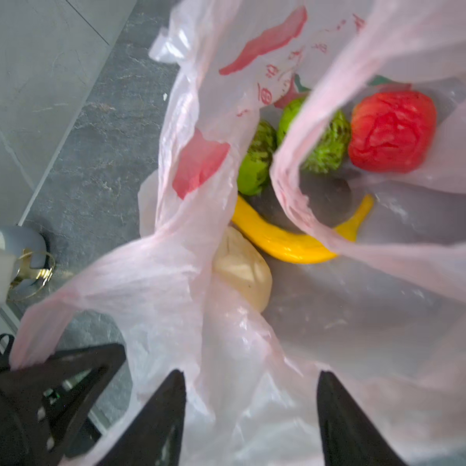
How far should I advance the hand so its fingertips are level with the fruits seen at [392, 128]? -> About 16.5 centimeters along the axis.
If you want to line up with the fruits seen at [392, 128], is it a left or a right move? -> Looks like right.
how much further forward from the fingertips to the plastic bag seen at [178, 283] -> I'd say 7.1 centimeters.
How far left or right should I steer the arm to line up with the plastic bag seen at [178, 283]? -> About 5.0 centimeters left.
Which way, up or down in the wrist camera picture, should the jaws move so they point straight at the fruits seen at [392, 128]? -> In the picture, up.
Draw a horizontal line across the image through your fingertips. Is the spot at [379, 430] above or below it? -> The spot at [379, 430] appears below the fingertips in the image.
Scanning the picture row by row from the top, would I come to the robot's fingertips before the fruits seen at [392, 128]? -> No.
